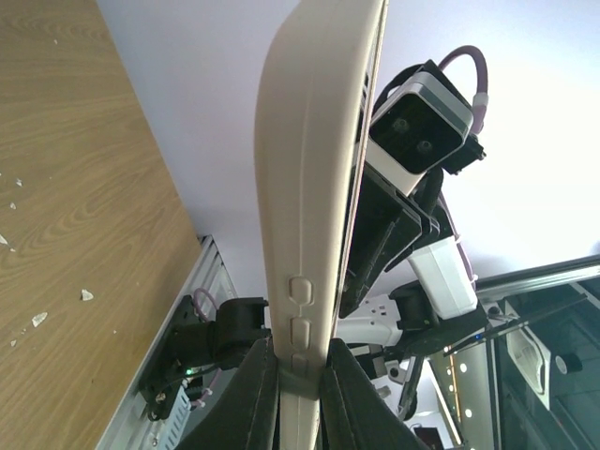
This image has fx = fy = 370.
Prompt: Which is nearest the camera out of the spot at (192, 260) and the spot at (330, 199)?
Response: spot at (330, 199)

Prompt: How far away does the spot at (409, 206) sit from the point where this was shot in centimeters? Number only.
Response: 23.1

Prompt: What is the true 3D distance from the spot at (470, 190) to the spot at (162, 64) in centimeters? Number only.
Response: 64.8

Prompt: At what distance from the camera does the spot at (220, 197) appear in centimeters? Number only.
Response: 77.1

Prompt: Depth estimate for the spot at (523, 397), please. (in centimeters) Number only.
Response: 378.9

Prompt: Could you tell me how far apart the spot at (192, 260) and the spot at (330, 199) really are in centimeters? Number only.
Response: 67.9

